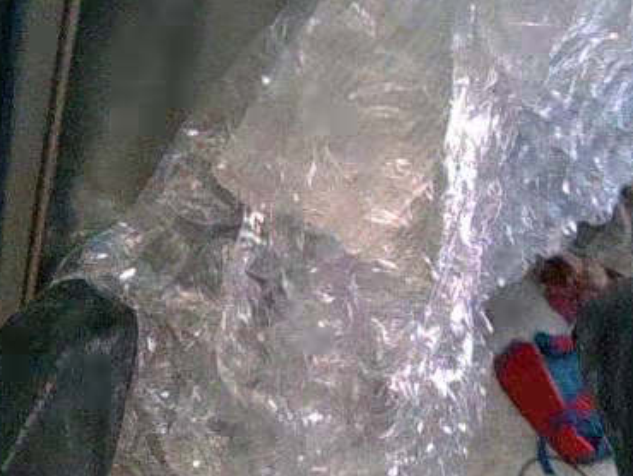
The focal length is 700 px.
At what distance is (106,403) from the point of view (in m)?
0.08

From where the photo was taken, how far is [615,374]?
0.09 meters

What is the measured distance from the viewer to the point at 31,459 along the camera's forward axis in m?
0.07

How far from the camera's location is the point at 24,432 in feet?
0.21

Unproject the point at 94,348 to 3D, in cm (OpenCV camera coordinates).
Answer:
(-2.6, 1.3, 7.9)

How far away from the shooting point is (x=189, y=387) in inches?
4.65

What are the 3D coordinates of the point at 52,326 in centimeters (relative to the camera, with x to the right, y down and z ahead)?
(-3.0, 1.0, 7.7)

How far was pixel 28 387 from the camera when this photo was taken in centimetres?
6.8

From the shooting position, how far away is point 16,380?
69 millimetres

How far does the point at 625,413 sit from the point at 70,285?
2.85 inches

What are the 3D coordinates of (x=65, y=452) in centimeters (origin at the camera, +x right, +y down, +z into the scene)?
(-2.7, 2.3, 7.4)

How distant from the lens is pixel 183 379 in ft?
0.39

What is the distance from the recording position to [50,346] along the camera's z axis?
0.243 ft
